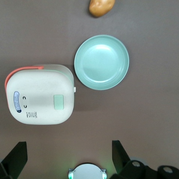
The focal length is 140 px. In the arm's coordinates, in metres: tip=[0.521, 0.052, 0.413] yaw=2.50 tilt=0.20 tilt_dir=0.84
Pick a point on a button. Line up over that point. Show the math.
Button: pixel (58, 102)
Spot straight below the gripper: (79, 68)
Offset right in the picture ≈ -0.054 m
Offset up in the picture ≈ -0.060 m
Picture right, in the arm's axes = (cos(yaw), sin(yaw)) = (cos(2.50), sin(2.50)) = (-0.801, 0.598)
Picture up, in the arm's axes = (-sin(yaw), cos(yaw)) = (-0.598, -0.801)
Move = offset right · picture right + offset up · picture up = -0.054 · (-0.801, 0.598) + (-0.060) · (-0.598, -0.801) = (0.079, 0.016) m
New position = tip + move = (0.521, 0.052) + (0.079, 0.016) = (0.600, 0.068) m
Length of the move = √(0.079² + 0.016²) = 0.081 m
Lined up to begin with (within 0.02 m)? 0.081 ≥ 0.02, so no
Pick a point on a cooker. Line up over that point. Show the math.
Cooker: pixel (40, 94)
Spot straight below the gripper: (79, 68)
Offset right in the picture ≈ -0.104 m
Offset up in the picture ≈ -0.034 m
Picture right, in the arm's axes = (cos(yaw), sin(yaw)) = (cos(2.50), sin(2.50)) = (-0.801, 0.598)
Picture up, in the arm's axes = (-sin(yaw), cos(yaw)) = (-0.598, -0.801)
Move = offset right · picture right + offset up · picture up = -0.104 · (-0.801, 0.598) + (-0.034) · (-0.598, -0.801) = (0.104, -0.035) m
New position = tip + move = (0.521, 0.052) + (0.104, -0.035) = (0.625, 0.017) m
Length of the move = √(0.104² + (-0.035)²) = 0.110 m
Lined up to begin with (within 0.02 m)? 0.110 ≥ 0.02, so no
